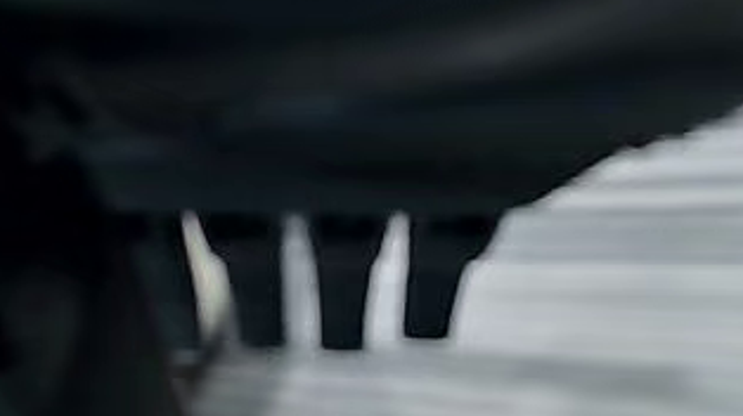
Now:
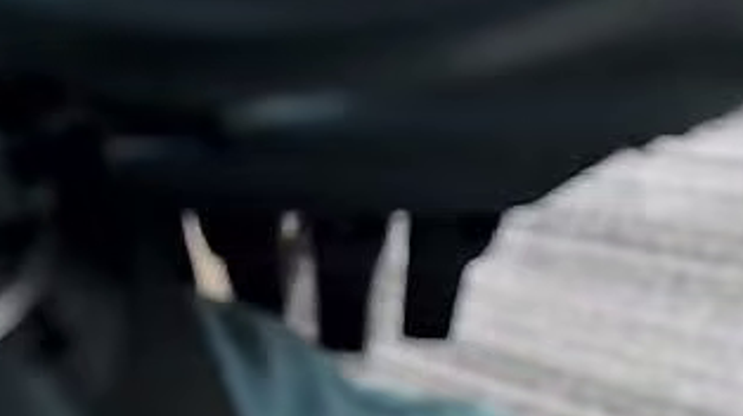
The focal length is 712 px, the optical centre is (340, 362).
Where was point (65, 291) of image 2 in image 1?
on the gripper
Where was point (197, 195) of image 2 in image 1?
on the gripper
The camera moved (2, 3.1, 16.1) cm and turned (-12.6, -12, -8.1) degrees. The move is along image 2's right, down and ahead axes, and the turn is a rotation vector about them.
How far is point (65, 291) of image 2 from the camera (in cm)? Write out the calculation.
Match in image 1: it moves with the camera, so can't triangulate
Depth by eye ~ 6.1 cm
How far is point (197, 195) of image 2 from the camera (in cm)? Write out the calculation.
Match in image 1: it moves with the camera, so can't triangulate
Depth by eye ~ 6.8 cm
